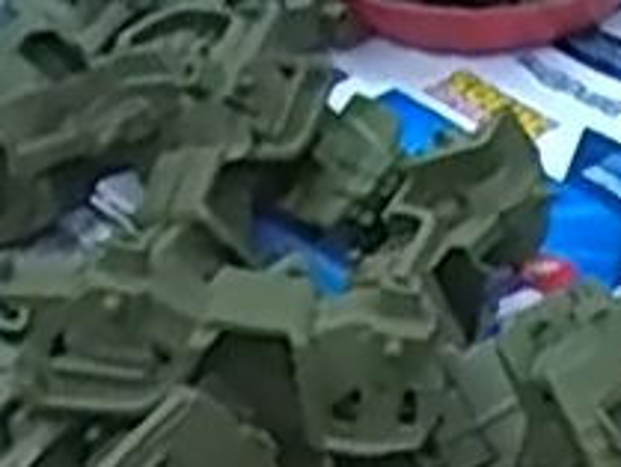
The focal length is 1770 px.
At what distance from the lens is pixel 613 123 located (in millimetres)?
1041

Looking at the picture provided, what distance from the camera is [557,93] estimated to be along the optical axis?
107.8cm

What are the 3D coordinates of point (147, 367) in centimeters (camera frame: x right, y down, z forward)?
(-6.3, 5.2, 69.7)

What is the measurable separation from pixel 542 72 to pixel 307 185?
0.799 ft

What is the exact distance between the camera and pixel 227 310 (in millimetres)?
696

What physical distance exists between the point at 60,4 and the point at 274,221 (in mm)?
260

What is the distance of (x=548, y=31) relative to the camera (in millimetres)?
1104

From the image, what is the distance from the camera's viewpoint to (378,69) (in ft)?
3.620

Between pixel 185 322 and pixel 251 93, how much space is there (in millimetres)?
241

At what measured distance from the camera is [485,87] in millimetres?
1090

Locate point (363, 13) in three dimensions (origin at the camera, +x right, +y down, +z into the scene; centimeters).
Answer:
(3.3, -13.6, 109.9)

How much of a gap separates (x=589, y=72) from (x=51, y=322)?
50.9 cm

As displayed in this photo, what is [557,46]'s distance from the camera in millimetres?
1116

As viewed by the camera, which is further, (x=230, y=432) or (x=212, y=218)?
(x=212, y=218)

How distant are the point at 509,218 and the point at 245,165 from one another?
0.137 meters

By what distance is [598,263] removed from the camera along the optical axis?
0.953m

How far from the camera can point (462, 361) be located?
0.762 m

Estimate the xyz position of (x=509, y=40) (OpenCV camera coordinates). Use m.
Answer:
(0.125, -0.122, 1.110)

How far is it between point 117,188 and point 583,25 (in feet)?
1.013

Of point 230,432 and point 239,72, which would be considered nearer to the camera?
point 230,432
